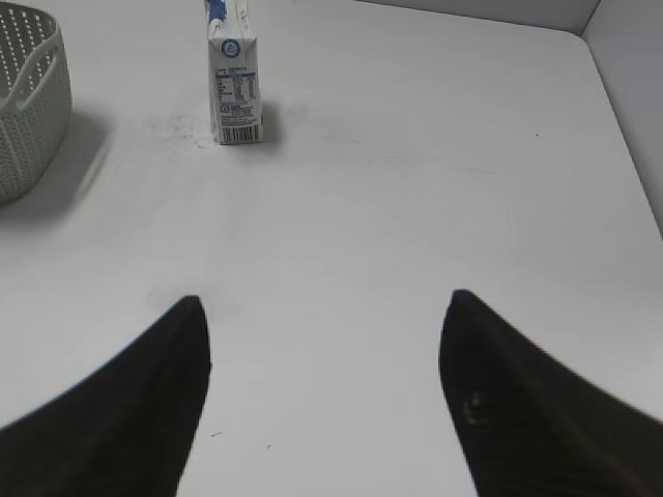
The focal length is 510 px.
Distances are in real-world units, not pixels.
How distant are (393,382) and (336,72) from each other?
34.9 cm

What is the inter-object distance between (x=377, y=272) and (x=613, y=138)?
30.2 cm

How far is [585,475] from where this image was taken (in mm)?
62

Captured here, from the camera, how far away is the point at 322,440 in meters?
0.293

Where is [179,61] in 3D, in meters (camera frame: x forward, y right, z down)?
(0.538, -0.162, -0.177)

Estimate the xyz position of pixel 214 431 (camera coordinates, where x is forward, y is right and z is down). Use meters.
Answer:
(0.293, -0.068, 0.116)

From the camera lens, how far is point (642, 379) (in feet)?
1.089

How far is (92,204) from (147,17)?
299mm

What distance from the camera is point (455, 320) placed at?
11.1 cm

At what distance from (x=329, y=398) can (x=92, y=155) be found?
0.954 feet

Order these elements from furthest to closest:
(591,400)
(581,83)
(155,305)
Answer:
(581,83) > (155,305) > (591,400)

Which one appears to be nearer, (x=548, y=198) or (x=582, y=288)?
(x=582, y=288)

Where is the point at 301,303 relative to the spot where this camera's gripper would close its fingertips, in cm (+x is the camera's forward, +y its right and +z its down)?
(23.1, -2.1, 2.6)

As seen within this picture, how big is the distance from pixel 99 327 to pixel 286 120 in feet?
0.826

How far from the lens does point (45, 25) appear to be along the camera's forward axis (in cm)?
43.6

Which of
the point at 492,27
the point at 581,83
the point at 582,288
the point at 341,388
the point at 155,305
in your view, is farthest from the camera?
the point at 492,27

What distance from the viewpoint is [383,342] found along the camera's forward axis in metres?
0.337

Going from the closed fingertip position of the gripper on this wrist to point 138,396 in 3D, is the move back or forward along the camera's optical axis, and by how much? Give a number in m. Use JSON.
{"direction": "back", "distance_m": 0.043}

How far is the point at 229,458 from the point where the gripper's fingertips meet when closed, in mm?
200

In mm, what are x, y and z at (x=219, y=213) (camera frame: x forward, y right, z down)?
(402, -91, -13)

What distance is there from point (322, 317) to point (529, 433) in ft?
0.893

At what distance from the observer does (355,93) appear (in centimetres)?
52.3

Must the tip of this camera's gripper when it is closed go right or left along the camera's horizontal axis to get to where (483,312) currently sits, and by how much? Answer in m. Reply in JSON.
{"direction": "right", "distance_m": 0.033}

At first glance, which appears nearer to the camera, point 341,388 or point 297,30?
point 341,388

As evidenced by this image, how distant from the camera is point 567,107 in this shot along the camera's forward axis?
0.534 meters

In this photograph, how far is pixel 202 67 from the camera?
534 mm

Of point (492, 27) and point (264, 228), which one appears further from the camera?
point (492, 27)
